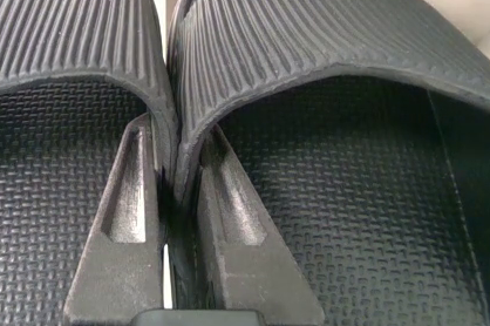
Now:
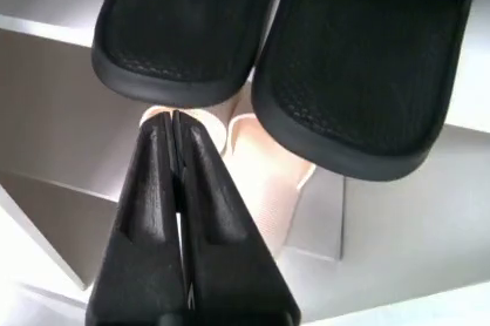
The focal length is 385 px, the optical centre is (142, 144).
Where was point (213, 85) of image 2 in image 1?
moved
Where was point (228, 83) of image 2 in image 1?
moved
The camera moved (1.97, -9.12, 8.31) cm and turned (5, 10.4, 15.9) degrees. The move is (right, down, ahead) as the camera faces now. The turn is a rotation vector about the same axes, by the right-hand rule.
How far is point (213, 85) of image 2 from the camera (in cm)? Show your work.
Match in image 1: it moved, so can't triangulate
Estimated depth: about 20.0 cm
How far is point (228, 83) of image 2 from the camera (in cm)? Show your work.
Match in image 1: it moved, so can't triangulate
Estimated depth: about 20.1 cm
